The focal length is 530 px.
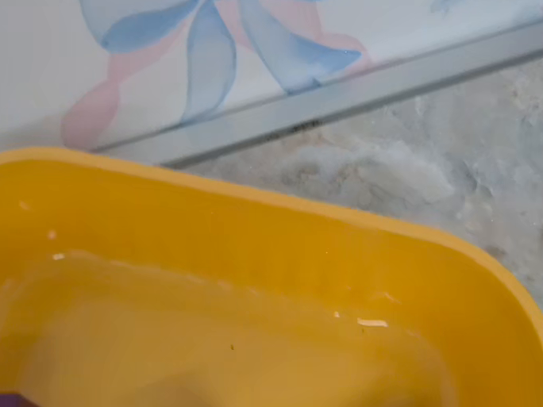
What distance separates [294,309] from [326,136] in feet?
0.341

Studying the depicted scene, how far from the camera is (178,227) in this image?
0.226 metres

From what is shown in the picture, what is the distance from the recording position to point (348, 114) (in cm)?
31.6

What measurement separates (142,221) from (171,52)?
0.324 feet

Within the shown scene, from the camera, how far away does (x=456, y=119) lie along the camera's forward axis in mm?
320

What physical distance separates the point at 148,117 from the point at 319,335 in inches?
6.12

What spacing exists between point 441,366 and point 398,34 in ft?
0.656

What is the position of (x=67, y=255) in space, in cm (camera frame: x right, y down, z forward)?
(-9.9, 2.4, 25.2)

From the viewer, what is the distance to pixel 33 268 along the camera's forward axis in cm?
24.7

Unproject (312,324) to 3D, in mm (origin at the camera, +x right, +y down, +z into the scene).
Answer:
(18, 53, 245)

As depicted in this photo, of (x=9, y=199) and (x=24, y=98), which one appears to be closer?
(x=9, y=199)

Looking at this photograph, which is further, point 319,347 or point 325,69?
point 325,69

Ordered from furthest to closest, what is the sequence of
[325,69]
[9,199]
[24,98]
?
[325,69]
[24,98]
[9,199]

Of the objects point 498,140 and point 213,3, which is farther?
point 498,140

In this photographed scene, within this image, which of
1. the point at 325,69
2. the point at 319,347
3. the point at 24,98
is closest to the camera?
the point at 319,347

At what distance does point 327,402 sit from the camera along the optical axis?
229 mm

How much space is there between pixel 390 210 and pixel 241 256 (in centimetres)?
9.4

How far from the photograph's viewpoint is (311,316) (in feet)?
0.808

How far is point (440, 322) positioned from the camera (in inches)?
8.98

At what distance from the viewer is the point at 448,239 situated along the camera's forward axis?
0.204 m

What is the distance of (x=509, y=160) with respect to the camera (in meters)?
0.307

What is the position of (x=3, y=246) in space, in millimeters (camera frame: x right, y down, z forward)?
(-119, 18, 231)
